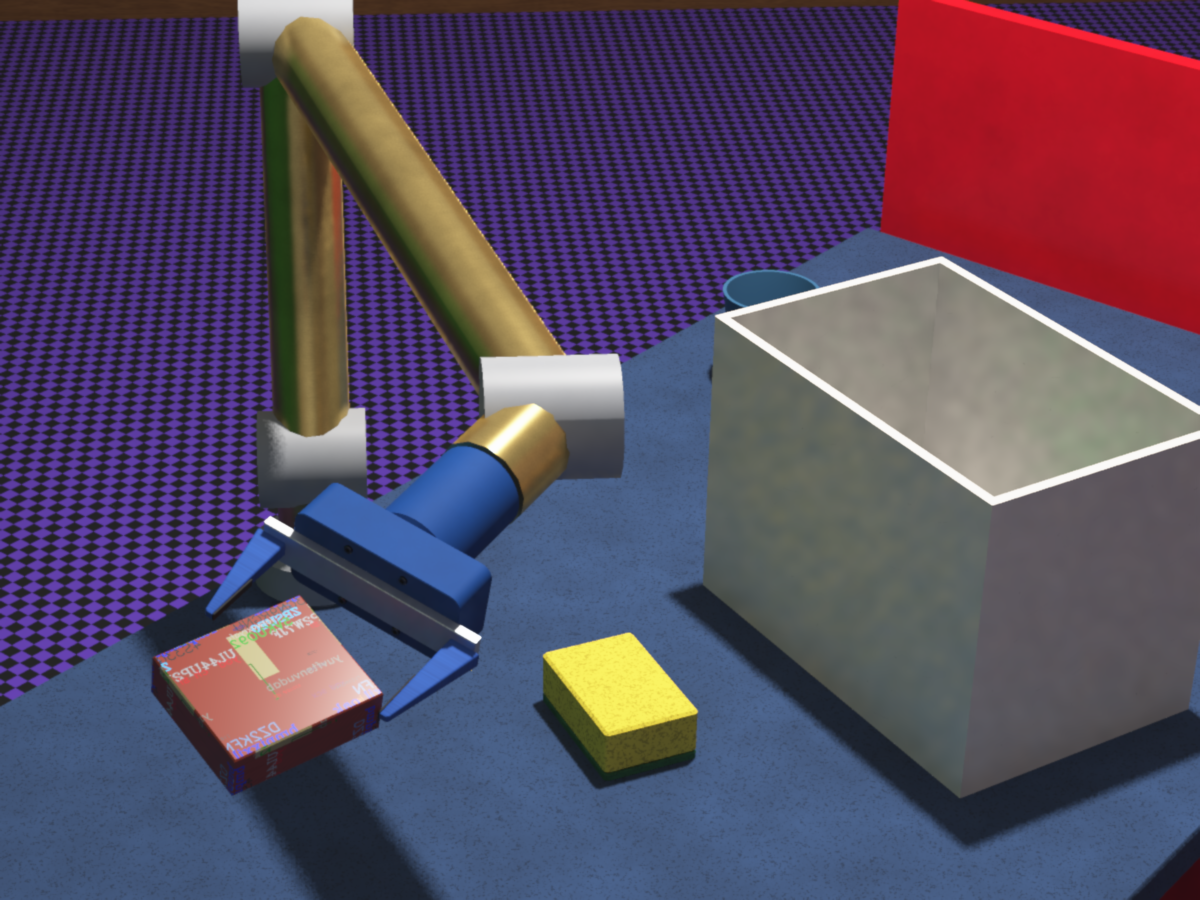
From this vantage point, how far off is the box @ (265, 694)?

1.20 m

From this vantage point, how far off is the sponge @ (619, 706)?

1.63 m

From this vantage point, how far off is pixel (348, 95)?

1.60 m

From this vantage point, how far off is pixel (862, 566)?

1.64 m

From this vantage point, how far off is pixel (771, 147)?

4.37 m

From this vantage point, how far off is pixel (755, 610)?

1.78 m

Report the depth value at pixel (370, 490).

3.29 m

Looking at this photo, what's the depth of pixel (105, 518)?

3.22 m

